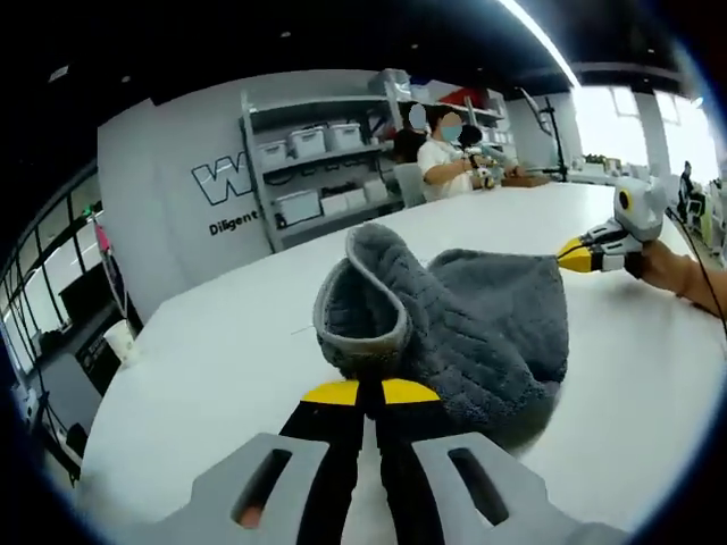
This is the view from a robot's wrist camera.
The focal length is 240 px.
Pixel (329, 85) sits 2.33 metres from the camera.
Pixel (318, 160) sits 2.44 metres from the camera.
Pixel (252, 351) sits 0.29 metres from the camera.
